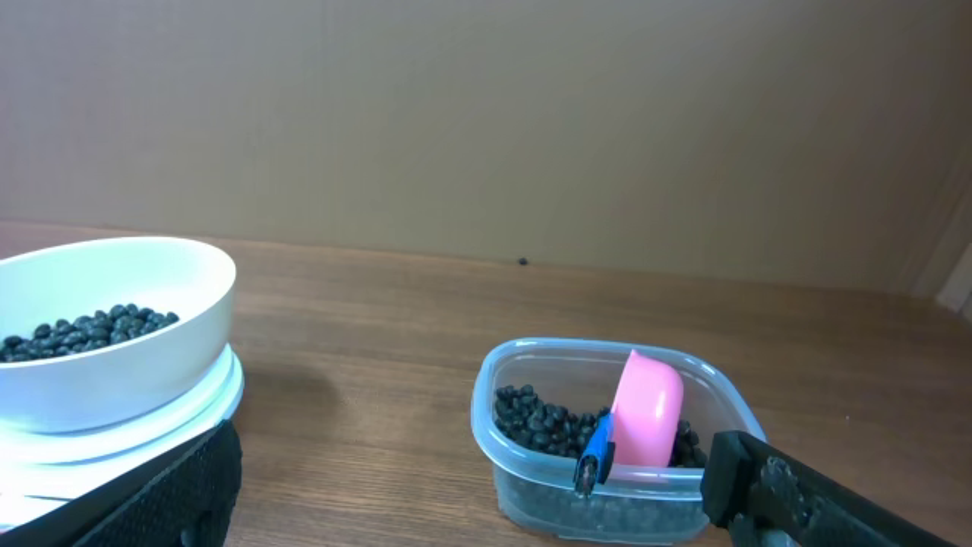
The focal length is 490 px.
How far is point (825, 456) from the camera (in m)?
0.360
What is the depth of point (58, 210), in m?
0.648
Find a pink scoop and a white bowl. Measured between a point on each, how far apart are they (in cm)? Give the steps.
Pink scoop: pixel (646, 409), depth ≈ 27.4 cm
White bowl: pixel (85, 389), depth ≈ 25.5 cm
Gap in the image plane ≈ 29.9 cm
Depth gap = 27.4 - 25.5 = 1.9 cm
Total distance = √(gap in the image plane² + depth gap²) = √(29.9² + 1.9²) = 30.0 cm
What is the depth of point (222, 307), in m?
0.314
